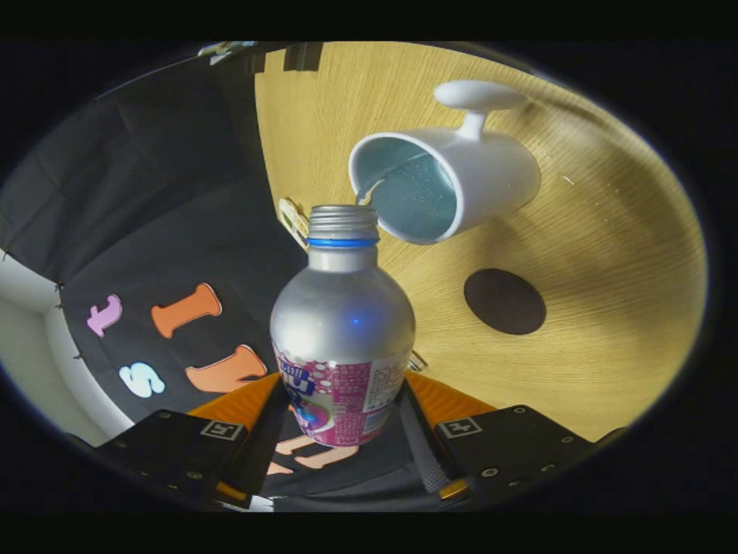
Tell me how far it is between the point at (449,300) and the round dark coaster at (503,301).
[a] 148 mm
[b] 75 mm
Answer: [b] 75 mm
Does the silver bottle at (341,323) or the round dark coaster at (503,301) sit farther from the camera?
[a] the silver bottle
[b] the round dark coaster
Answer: [b] the round dark coaster
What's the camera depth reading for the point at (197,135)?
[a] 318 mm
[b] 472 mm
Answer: [b] 472 mm
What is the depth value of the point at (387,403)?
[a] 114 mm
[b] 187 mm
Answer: [a] 114 mm
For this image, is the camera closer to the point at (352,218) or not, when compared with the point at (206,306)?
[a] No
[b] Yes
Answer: [b] Yes
